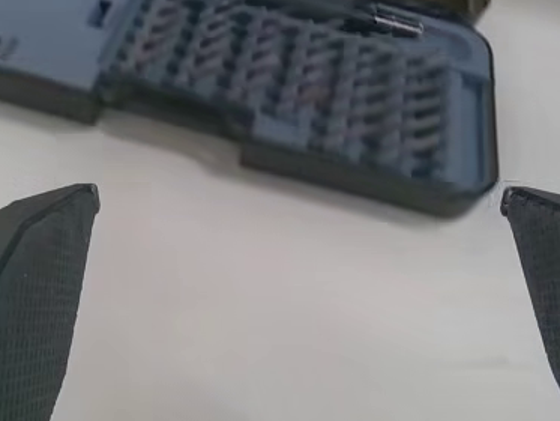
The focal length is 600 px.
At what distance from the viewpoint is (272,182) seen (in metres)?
0.191

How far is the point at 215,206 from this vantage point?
18.2 cm

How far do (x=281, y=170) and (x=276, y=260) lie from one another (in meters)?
0.030

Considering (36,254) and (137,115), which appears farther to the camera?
(137,115)

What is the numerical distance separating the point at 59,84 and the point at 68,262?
0.107 metres

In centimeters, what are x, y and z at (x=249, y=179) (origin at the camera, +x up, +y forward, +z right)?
(1.0, 19.0, -1.0)

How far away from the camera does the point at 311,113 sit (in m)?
0.186

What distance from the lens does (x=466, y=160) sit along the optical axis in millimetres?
188

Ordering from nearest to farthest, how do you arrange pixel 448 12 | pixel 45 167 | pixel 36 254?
1. pixel 36 254
2. pixel 45 167
3. pixel 448 12

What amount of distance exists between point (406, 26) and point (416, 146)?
52 mm

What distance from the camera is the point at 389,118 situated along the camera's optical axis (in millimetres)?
189

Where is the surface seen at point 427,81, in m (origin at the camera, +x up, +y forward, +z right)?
(0.044, 0.200, 0.050)

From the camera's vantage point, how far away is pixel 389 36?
210 millimetres

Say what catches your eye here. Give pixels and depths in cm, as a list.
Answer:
- tray [218, 53]: 18.9 cm

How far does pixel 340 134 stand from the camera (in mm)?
184

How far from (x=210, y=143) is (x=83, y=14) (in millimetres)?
61

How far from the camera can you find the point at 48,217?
0.080 metres

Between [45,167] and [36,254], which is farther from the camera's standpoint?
[45,167]
